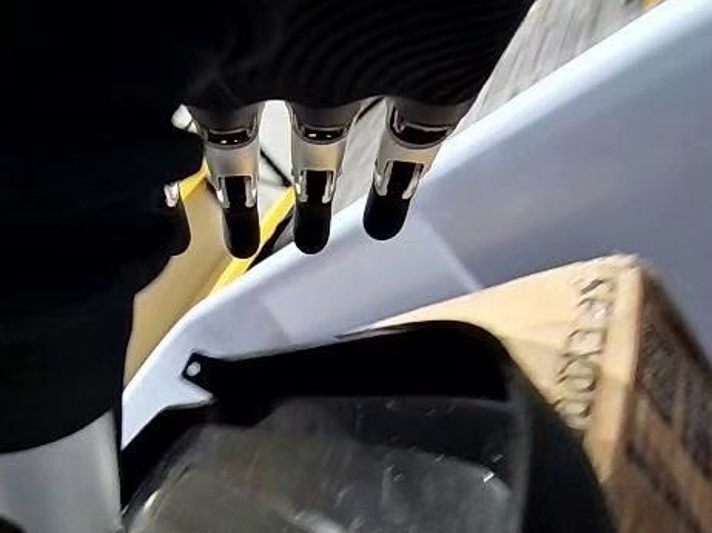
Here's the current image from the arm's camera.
(1) distance from camera to point column 464, row 33? I need it in centimetres. Roughly is fine.
Solution: ~8 cm
(2) What's the camera depth reading for point column 403, row 530? I need it in centimetres. Roughly is fine.
Solution: ~12 cm
(3) How far does point column 689, row 62 lie from the point of view of this shot? I need it in centimetres. Roughly is fine.
Solution: ~19 cm
(4) I need to know which of point column 657, row 467 and point column 293, row 79 is farther from the camera.
Solution: point column 657, row 467
(5) what is distance between point column 153, row 214 and point column 464, row 33
I need it in centimetres. Roughly is fine.
Solution: ~5 cm
